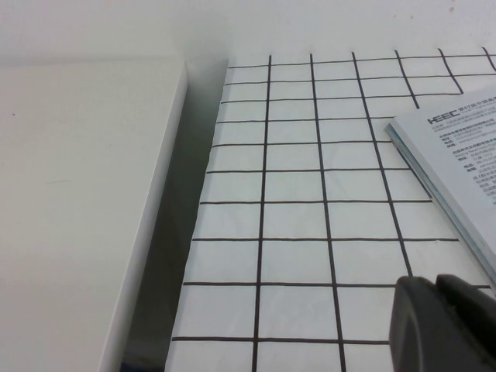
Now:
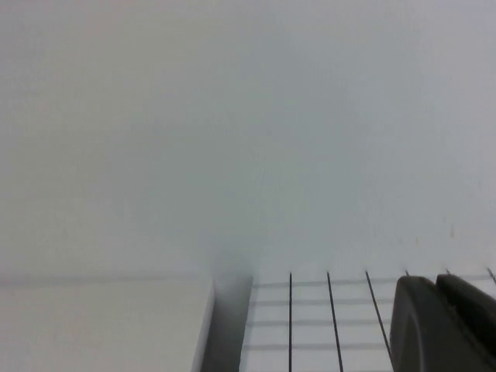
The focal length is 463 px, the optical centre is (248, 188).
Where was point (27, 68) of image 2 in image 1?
out of view
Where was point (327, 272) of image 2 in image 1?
[310, 53]
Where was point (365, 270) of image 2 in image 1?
[351, 51]
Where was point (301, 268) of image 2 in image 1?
[281, 48]
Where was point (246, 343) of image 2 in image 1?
[220, 119]
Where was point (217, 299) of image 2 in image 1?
[190, 82]
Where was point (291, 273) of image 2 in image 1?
[270, 55]
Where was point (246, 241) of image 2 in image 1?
[222, 15]
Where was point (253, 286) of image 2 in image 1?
[229, 67]
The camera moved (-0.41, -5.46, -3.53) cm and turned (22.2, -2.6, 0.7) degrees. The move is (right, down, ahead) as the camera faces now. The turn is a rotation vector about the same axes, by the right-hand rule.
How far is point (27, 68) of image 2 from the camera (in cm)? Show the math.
Same point in image 1: out of view, so can't triangulate
Depth ≈ 57.9 cm
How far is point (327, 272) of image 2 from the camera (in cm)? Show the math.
Same point in image 1: (310, 53)
Lens distortion: small
Corrected for the turn = (310, 53) rotated by (-22.2, 2.6, -0.7) degrees = (329, 235)
Shift in y = 235 - 272 = -37 px
Pixels from centre = 235 - 188 = 47 px
Depth = (focal length * move down - pixels from centre * move ahead) / shift = (463 * (-5.46) - 47 * (-3.53)) / (-37) = (-2527.98 - (-165.91)) / (-37) = -2362.07 / (-37) = 63.8 cm
